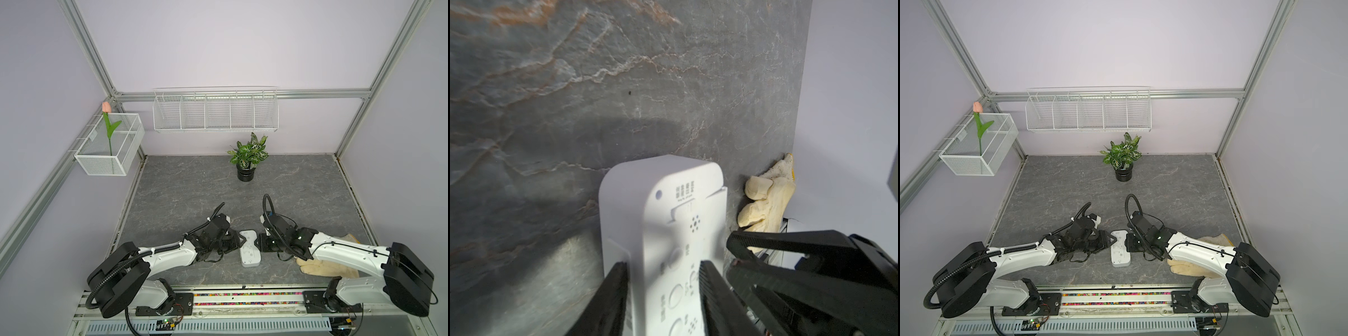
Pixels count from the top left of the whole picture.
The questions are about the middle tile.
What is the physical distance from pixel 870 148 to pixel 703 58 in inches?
21.43

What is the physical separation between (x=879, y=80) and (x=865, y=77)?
0.024 meters

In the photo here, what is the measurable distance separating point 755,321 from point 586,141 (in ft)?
0.903

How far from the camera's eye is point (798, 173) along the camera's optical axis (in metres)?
0.569

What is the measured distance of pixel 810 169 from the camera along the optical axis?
55.4 centimetres

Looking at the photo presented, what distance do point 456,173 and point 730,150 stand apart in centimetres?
23.7

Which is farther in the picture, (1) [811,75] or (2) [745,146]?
(1) [811,75]

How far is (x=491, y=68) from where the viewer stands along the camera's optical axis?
7.0 cm

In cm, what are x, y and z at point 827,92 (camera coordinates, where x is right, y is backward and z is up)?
(38.8, -51.1, 18.0)

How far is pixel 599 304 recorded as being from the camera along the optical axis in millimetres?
64

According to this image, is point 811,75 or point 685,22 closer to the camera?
point 685,22

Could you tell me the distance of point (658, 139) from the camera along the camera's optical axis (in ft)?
0.481

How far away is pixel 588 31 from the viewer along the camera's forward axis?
97 millimetres

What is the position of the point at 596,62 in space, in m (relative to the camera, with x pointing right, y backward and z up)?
(-0.044, -0.102, 0.055)

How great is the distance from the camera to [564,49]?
0.089 meters

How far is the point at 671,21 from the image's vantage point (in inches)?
5.55
